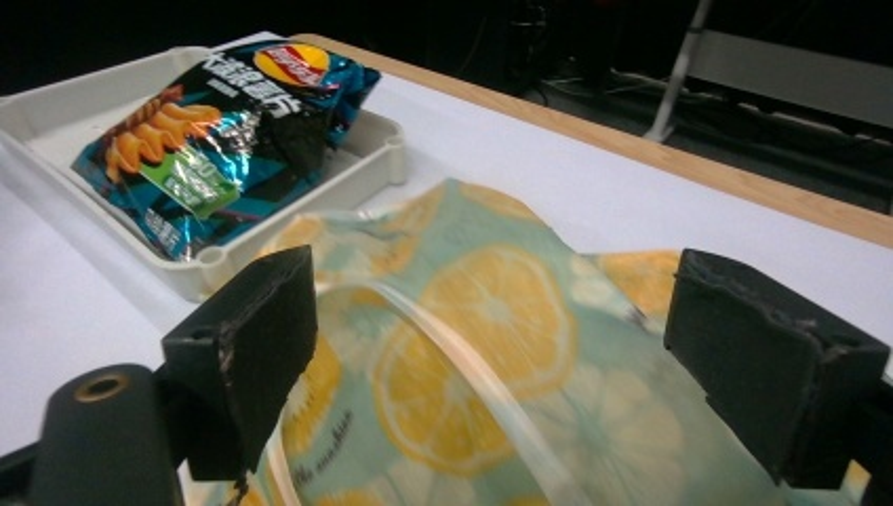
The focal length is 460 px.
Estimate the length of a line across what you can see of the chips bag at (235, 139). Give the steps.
Real size ≈ 18.9 cm
Edge pixels: (131, 217), (344, 59)
Size in the image = √((344 - 131)² + (217 - 59)²) = 265 px
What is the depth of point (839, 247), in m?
0.34
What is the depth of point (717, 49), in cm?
141.8
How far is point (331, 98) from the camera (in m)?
0.34
